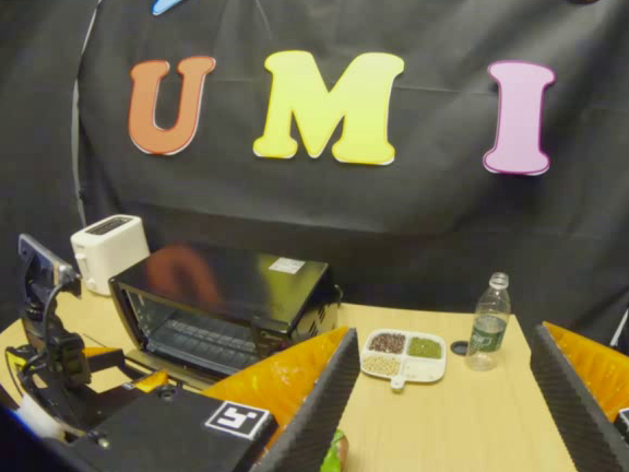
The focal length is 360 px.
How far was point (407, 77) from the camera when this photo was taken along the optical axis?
0.691 m

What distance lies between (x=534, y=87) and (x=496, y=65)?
0.347 ft

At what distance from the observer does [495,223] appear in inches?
28.37

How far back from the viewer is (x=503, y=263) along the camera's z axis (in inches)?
29.30

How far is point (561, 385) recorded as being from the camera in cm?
8.8

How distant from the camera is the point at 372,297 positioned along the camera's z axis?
86.8 centimetres

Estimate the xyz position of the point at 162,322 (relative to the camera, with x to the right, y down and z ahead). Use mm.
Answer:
(-302, 187, 607)

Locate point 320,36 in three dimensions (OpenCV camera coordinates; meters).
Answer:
(-0.023, -0.521, 0.717)

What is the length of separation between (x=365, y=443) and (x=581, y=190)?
0.747 meters

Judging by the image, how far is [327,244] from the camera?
856mm

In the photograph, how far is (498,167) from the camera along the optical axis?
2.222 feet

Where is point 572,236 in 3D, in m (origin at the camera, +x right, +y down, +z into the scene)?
(0.598, 0.018, 0.670)

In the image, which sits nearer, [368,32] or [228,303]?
[228,303]

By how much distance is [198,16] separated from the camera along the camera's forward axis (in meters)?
0.758

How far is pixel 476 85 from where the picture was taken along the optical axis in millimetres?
644

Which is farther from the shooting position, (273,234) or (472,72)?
(273,234)

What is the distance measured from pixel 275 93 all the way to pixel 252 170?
216mm

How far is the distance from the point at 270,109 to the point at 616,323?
3.724 ft

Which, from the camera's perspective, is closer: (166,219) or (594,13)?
(594,13)

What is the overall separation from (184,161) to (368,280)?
1.945 feet

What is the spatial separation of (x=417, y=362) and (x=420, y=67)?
2.271 feet
